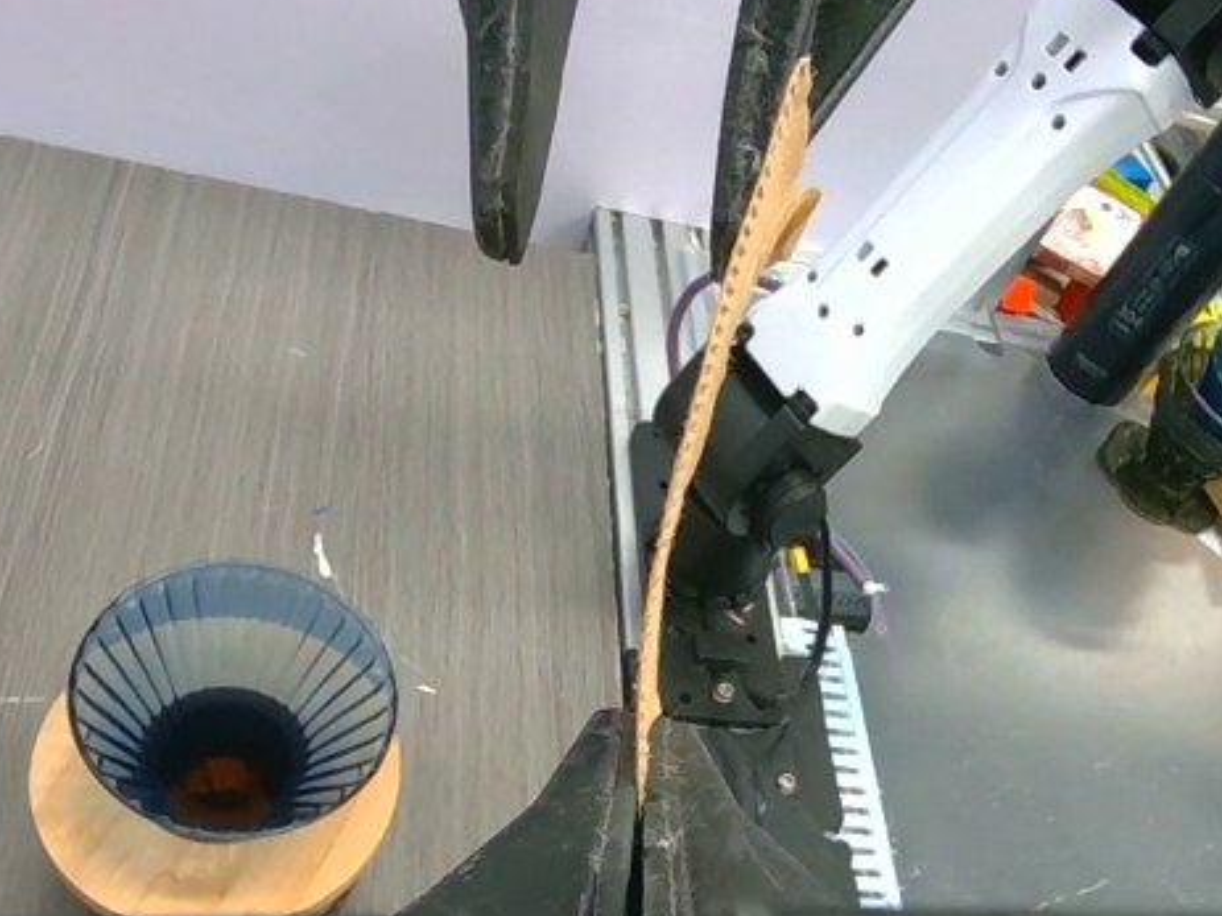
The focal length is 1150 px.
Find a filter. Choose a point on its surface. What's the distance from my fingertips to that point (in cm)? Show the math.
Where the fingertips would meet: at (635, 735), depth ≈ 14.9 cm
Filter: at (230, 695), depth ≈ 40.2 cm
Forward = object depth - fingertip depth = 40.2 - 14.9 = 25.3 cm
Right of the fingertips ≈ -14.7 cm
Down from the fingertips ≈ 1.6 cm
Straight-line distance = √(forward² + right² + down²) = √(25.3² + (-14.7)² + 1.6²) = 29.3 cm
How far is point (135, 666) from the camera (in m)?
0.362
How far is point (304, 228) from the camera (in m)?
0.705
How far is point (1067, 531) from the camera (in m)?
0.750
